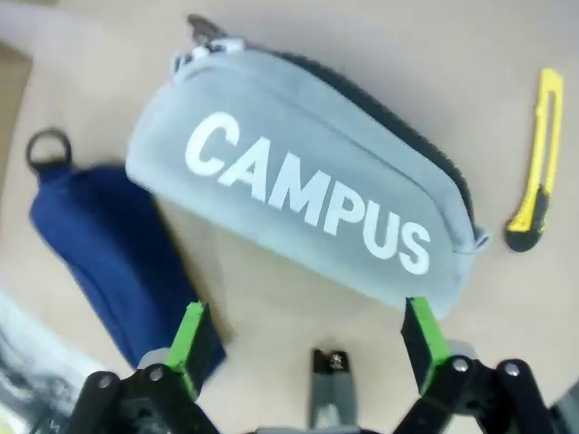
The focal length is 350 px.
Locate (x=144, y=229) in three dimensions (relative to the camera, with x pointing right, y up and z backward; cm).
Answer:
(-10.1, -0.8, -22.8)

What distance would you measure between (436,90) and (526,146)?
0.286 ft

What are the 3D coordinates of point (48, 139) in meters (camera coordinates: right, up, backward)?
(-0.210, 0.067, -0.248)

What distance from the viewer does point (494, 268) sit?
0.848 feet

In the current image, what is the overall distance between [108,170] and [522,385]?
0.849ft

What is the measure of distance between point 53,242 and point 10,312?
514 mm

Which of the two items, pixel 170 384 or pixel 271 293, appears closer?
pixel 170 384

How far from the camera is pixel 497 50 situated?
201 mm

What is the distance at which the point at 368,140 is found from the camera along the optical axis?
19.3 cm

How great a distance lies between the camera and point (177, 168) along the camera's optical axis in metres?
0.163

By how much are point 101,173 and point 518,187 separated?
0.310 m

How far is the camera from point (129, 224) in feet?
0.710

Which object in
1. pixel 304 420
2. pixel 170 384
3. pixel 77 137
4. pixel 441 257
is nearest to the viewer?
pixel 170 384

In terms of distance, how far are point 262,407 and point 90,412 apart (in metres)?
0.299

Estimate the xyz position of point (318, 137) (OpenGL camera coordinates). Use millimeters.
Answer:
(16, 45, -190)

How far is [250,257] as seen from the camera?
0.881 feet

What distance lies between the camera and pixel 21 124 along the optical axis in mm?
244

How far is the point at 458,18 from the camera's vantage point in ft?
0.647

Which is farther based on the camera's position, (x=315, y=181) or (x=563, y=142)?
(x=563, y=142)

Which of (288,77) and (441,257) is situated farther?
(441,257)

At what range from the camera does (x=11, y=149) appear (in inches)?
9.90

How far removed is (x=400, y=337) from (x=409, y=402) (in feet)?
0.327

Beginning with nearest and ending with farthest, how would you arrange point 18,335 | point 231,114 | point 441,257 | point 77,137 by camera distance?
point 231,114
point 441,257
point 77,137
point 18,335
